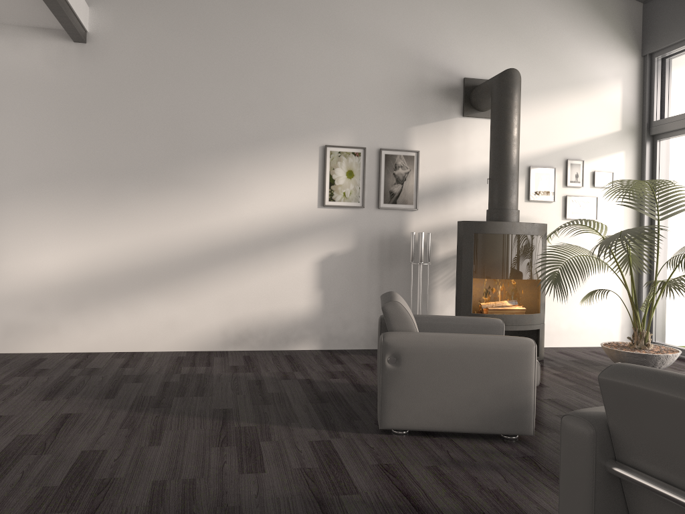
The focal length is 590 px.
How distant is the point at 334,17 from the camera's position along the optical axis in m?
5.61

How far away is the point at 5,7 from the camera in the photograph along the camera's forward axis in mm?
4635

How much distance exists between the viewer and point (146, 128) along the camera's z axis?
207 inches

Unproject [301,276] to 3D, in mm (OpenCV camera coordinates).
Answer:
(-384, 393, 5539)

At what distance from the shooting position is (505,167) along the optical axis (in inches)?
207

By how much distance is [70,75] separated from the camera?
5.13 m

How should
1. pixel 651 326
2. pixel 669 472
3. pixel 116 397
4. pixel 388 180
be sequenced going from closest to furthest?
pixel 669 472
pixel 116 397
pixel 388 180
pixel 651 326

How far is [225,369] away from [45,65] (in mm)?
3022

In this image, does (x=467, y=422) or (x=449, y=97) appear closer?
(x=467, y=422)

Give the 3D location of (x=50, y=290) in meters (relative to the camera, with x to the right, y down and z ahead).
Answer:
(-2.51, 0.49, 5.09)

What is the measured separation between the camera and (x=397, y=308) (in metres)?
3.32

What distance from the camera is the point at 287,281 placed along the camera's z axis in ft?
18.1

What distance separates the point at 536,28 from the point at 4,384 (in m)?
5.65

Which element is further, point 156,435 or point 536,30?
point 536,30

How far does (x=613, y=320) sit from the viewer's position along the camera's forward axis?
6211 mm

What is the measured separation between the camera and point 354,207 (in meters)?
5.65

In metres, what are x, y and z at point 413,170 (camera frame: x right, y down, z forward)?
(0.68, -0.61, 5.75)

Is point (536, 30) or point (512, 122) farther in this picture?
point (536, 30)

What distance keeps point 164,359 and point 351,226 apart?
6.73 ft

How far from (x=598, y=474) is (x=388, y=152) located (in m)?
4.26

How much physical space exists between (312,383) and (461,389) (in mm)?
1443

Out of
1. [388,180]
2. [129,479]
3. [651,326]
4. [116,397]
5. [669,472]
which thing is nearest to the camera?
[669,472]

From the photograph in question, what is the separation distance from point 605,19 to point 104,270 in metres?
5.56
